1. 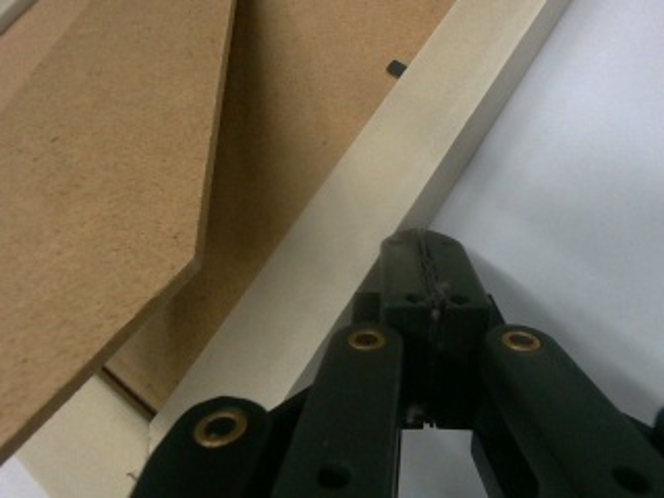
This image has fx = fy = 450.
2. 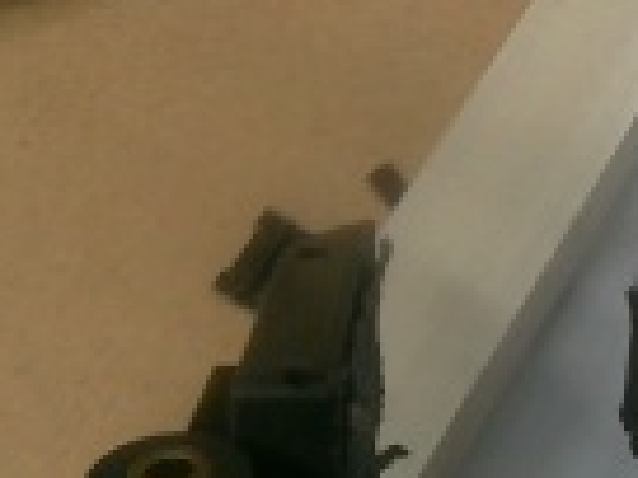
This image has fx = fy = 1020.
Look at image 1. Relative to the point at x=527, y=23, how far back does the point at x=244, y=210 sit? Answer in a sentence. Compared with the point at x=527, y=23, the point at x=244, y=210 is farther from the lens by 39 millimetres.
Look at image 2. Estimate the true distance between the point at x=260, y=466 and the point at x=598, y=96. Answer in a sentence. The estimated distance from the point at x=598, y=96 to the point at x=260, y=466 is 81 millimetres.
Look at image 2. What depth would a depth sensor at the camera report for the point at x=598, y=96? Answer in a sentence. Along the camera's viewing axis, the point at x=598, y=96 is 133 millimetres out.
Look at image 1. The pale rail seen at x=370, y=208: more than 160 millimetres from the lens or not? nope
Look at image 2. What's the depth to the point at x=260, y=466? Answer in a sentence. The estimated depth of the point at x=260, y=466 from the camera is 74 millimetres.
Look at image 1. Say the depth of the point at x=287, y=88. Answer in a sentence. The point at x=287, y=88 appears at a camera distance of 177 millimetres.
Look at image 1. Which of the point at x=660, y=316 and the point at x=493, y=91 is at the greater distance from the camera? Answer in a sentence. Looking at the point at x=660, y=316 and the point at x=493, y=91, the one further back is the point at x=493, y=91.
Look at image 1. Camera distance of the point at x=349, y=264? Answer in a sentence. Measured from the camera, the point at x=349, y=264 is 115 millimetres away.
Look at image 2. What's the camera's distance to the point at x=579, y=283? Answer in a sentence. Looking through the camera, the point at x=579, y=283 is about 161 millimetres away.
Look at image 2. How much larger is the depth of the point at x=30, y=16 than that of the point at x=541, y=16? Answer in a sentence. The point at x=30, y=16 sits deeper in the scene than the point at x=541, y=16, by 35 millimetres.
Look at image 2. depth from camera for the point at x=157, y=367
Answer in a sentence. The camera is separated from the point at x=157, y=367 by 131 millimetres.
